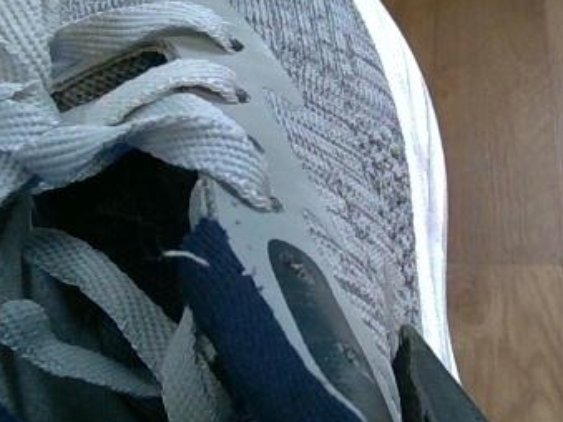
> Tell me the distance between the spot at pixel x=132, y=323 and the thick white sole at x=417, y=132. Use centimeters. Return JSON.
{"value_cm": 7.1}
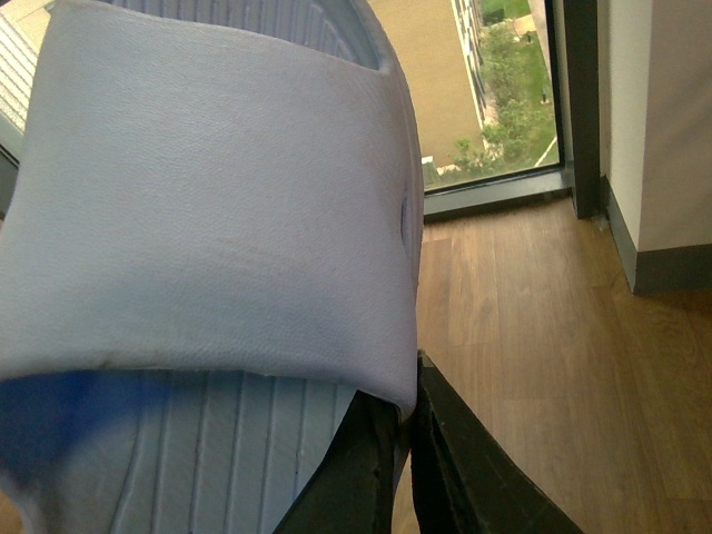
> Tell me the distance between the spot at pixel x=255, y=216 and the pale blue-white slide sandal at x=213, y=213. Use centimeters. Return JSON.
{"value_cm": 0.8}
